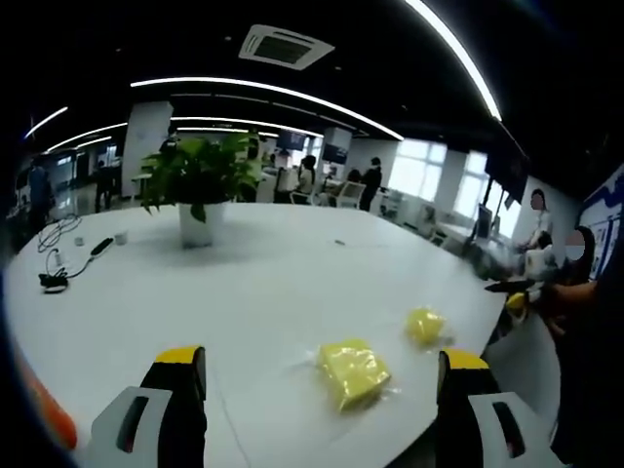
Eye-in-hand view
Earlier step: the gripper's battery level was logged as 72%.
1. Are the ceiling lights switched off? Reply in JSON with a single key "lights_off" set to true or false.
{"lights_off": false}
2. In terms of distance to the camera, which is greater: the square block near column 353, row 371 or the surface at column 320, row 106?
Of the square block near column 353, row 371 and the surface at column 320, row 106, the one sitting further away is the surface at column 320, row 106.
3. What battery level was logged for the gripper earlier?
72%
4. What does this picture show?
It shows a wide-angle view of a white table in an office, with a potted plant, cables and yellow wrapped items on it and gripper fingers in the foreground.
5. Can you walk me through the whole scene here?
A wide white table fills the foreground, with a leafy green plant in a white pot, some black cables and two yellow items in clear plastic wrapping on it. Gripper fingers with yellow tips reach in from the bottom edge. Behind the table is an office with people, bright windows and long strip lights on a dark ceiling.
